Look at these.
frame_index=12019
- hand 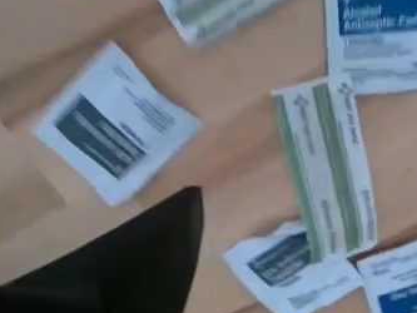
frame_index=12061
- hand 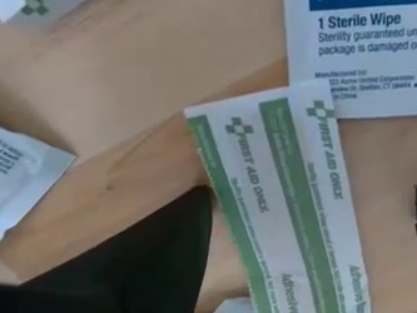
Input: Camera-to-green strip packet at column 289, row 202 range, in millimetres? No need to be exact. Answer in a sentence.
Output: I'd say 106 mm.
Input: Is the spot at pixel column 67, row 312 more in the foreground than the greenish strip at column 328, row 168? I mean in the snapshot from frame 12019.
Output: Yes
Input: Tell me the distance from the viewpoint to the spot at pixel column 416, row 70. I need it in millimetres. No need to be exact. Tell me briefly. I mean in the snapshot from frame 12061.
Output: Looks like 83 mm.
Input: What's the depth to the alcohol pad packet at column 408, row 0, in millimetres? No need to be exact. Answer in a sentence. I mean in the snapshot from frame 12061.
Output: That's 76 mm.
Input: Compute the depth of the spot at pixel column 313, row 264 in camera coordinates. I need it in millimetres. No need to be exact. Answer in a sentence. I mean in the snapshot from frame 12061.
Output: It's roughly 115 mm from the lens.
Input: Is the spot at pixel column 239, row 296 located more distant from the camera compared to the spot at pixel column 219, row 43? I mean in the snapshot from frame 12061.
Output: Yes
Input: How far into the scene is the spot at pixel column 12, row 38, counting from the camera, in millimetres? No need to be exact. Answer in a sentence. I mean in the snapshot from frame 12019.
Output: It's roughly 177 mm from the lens.
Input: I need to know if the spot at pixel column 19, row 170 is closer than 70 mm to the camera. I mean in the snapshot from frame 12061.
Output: No
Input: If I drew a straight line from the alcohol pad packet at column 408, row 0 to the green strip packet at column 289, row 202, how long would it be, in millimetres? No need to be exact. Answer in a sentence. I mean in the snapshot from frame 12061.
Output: It's about 57 mm.
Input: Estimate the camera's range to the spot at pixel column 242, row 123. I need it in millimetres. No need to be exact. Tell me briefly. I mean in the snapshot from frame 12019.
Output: Looks like 178 mm.
